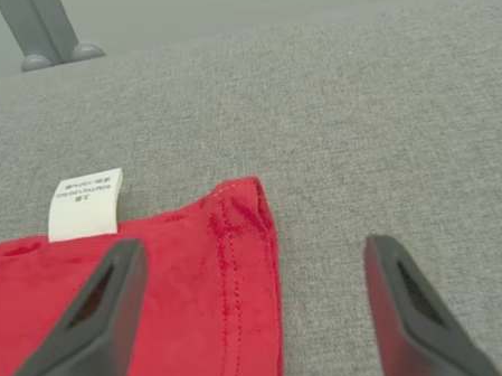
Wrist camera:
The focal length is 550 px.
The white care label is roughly three centimetres across.
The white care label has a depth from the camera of twenty-one centimetres.
